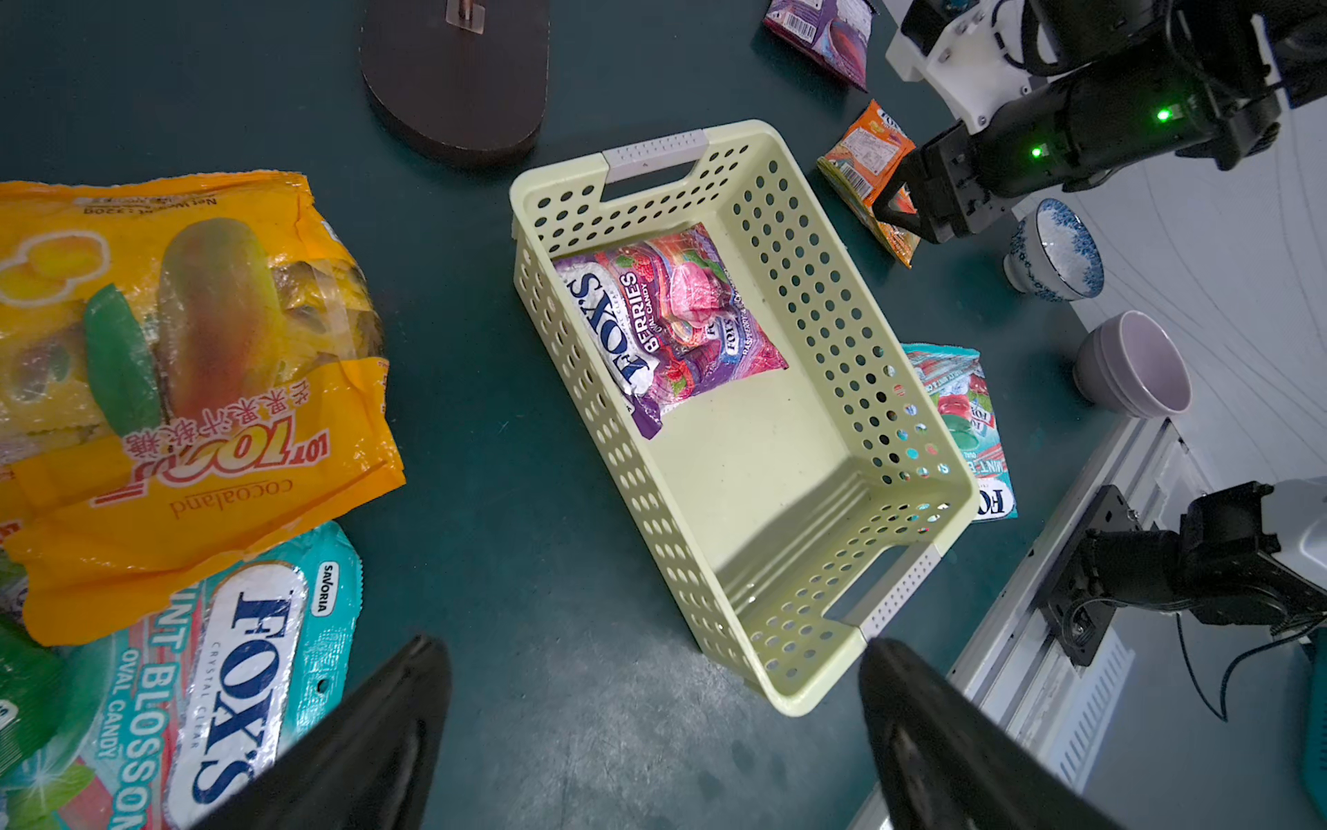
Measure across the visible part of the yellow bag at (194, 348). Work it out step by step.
Real span ≈ 17.0 cm
Endpoints: (187, 177), (205, 577)
Apparent span = √((205 − 187)² + (577 − 177)²) = 400 px
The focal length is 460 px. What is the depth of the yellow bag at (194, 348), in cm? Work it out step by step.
Distance = focal length × real span / apparent span = 460 × 17.0 / 400 = 19.6 cm
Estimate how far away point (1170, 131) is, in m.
0.222
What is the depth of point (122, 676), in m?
0.181
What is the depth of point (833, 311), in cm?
34.5
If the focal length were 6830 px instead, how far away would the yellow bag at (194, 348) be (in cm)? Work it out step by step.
Distance = focal length × real span / apparent span = 6830 × 17.0 / 400 = 290.3 cm
